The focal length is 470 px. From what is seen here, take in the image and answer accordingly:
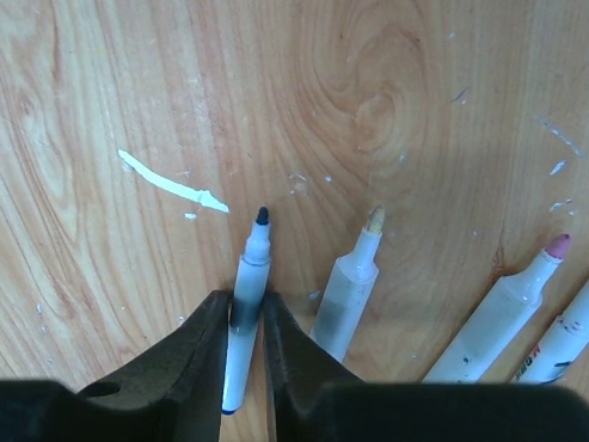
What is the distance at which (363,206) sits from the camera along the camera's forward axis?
129 millimetres

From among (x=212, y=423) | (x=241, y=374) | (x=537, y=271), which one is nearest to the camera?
(x=212, y=423)

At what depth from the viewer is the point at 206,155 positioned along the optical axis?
0.125m

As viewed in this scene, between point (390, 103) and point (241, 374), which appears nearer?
point (390, 103)

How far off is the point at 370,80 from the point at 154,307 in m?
0.100

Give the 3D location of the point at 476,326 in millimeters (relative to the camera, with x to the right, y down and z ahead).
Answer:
(54, 31, 140)

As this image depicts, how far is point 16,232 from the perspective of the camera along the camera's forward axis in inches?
5.67

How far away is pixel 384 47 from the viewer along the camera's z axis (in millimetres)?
108

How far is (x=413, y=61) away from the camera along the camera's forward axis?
0.109 meters

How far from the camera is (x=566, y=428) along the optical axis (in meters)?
0.032

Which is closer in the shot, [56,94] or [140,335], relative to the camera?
[56,94]

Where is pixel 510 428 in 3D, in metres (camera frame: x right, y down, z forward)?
(0.015, 0.014, 0.032)

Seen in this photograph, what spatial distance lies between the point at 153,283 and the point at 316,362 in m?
0.080

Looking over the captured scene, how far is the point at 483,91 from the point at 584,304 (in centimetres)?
6.7

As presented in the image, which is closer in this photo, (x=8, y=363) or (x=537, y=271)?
(x=537, y=271)

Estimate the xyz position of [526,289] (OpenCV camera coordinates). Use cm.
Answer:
(6.3, 1.9, 12.9)

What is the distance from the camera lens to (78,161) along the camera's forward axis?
129mm

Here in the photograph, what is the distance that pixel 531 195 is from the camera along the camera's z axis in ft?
0.405

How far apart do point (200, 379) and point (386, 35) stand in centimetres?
8.3

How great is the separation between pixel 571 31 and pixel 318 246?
78mm

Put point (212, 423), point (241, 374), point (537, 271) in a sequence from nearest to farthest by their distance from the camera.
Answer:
1. point (212, 423)
2. point (537, 271)
3. point (241, 374)

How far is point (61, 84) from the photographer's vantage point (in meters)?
0.118

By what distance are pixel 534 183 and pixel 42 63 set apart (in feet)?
0.423
